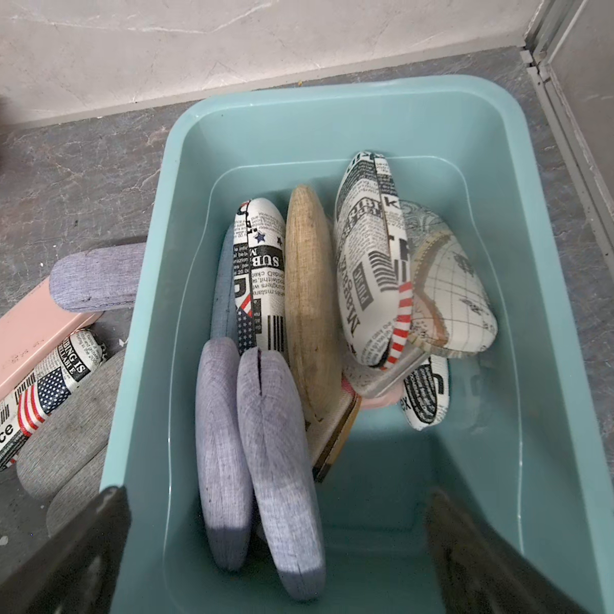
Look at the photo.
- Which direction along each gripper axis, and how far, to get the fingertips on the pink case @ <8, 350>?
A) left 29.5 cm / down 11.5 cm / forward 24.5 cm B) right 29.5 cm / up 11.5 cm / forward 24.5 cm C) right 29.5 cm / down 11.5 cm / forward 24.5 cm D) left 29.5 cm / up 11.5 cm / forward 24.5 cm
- A
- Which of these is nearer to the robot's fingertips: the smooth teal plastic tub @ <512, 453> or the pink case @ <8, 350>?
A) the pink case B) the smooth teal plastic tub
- B
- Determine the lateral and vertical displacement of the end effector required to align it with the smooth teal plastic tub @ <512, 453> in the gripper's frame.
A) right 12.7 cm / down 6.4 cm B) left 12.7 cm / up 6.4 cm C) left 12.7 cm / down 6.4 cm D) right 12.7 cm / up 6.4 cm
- A
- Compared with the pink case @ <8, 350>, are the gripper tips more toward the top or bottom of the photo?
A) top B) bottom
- B
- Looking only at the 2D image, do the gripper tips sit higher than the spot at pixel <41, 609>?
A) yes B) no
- A
